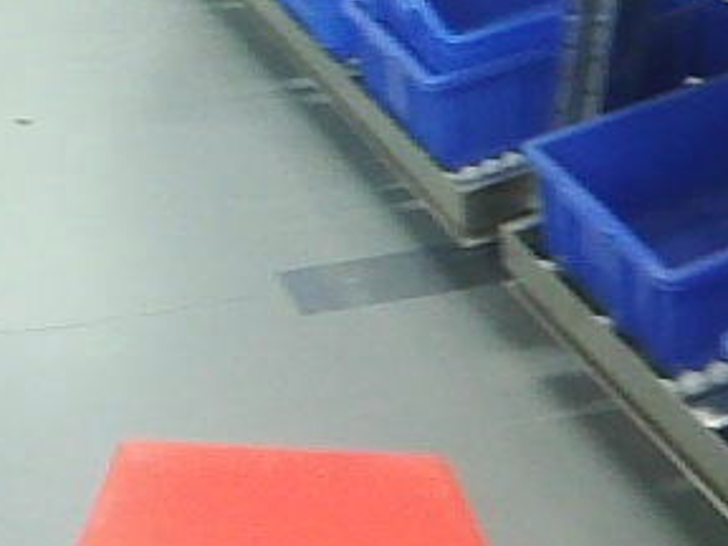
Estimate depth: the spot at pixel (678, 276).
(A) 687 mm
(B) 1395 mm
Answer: (B)
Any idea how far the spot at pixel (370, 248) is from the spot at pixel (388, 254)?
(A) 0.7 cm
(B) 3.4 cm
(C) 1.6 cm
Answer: (B)
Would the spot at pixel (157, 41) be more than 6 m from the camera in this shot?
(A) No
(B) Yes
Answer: (A)
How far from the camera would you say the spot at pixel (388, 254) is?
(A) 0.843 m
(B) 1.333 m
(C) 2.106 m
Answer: (C)
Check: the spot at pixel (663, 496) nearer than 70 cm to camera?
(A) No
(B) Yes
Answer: (A)
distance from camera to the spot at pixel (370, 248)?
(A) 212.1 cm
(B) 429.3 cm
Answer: (A)
